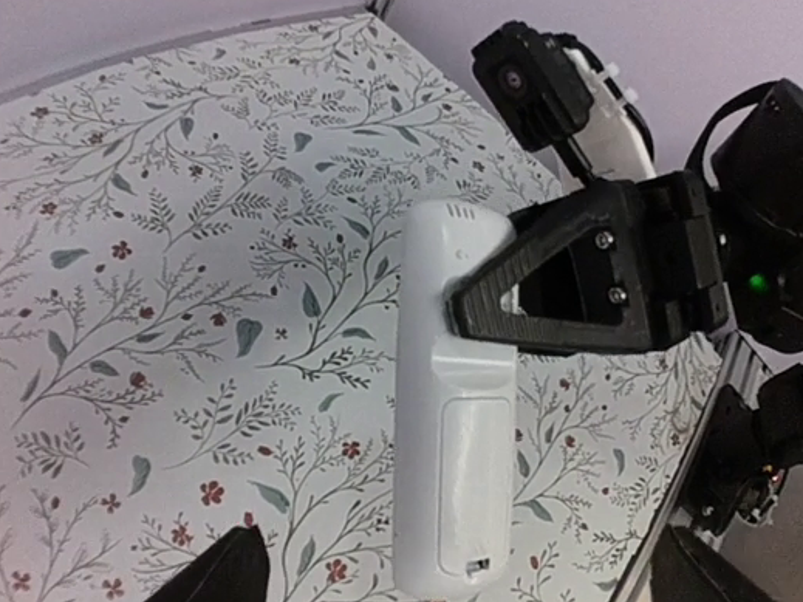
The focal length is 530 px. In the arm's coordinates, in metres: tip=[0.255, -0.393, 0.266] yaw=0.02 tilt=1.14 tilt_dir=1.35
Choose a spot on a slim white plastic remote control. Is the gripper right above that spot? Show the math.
Slim white plastic remote control: pixel (457, 384)
Going straight down, the gripper lands at: (268, 597)
Offset right in the image ≈ 0.020 m
Offset up in the image ≈ 0.064 m
Image right, in the arm's axes = (cos(yaw), sin(yaw)) = (cos(0.02), sin(0.02)) = (1.000, 0.020)
Image up, in the arm's axes = (-sin(yaw), cos(yaw)) = (-0.020, 1.000)
Move = offset right × image right + offset up × image up = 0.020 × (1.000, 0.020) + 0.064 × (-0.020, 1.000) = (0.019, 0.064) m
New position = tip + move = (0.255, -0.393) + (0.019, 0.064) = (0.274, -0.329) m
Length of the move = √(0.019² + 0.064²) = 0.067 m
Lined up (within 0.02 m)? 0.067 ≥ 0.02, so no
